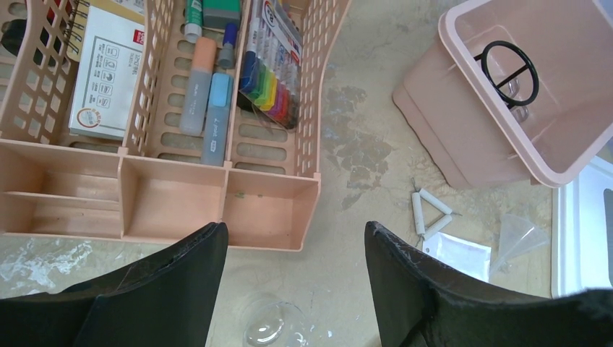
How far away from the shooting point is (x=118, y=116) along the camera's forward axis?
28.5 centimetres

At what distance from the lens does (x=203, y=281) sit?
113 millimetres

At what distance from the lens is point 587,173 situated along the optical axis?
52.3cm

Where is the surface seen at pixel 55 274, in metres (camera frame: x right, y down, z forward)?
(-0.230, 0.088, 0.275)

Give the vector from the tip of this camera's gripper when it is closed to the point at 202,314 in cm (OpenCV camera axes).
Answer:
(-3.2, 2.5, -3.5)

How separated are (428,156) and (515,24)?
271 mm

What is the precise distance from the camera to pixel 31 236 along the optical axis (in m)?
0.24

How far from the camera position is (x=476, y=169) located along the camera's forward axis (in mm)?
382

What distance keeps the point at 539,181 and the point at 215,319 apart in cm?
35.2

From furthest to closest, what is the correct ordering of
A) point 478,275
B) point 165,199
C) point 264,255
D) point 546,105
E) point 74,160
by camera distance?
point 546,105
point 478,275
point 264,255
point 165,199
point 74,160

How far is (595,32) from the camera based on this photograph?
17.01 inches

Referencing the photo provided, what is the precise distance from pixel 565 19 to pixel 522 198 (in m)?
0.27

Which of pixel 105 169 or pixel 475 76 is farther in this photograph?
pixel 475 76

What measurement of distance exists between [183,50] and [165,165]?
0.18m

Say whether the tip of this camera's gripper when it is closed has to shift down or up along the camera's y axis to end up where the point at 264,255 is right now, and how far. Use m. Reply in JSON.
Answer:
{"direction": "down", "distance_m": 0.061}

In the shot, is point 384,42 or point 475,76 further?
point 384,42

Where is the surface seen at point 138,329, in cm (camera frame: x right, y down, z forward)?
(-4.0, 3.5, 7.1)

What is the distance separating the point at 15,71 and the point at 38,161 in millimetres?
71

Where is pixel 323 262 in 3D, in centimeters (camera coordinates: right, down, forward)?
(1.4, 9.8, 35.6)

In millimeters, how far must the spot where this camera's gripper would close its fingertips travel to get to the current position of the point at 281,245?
201

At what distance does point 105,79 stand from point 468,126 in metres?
0.38

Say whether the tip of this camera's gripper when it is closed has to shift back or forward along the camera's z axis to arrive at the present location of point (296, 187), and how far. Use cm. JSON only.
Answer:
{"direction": "forward", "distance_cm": 15.7}

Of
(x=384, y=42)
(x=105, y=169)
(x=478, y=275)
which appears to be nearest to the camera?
(x=105, y=169)

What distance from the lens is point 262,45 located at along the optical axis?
0.32m

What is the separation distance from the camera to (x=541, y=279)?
0.45 m

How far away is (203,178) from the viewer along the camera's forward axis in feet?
0.94

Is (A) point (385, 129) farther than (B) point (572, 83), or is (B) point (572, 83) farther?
(B) point (572, 83)
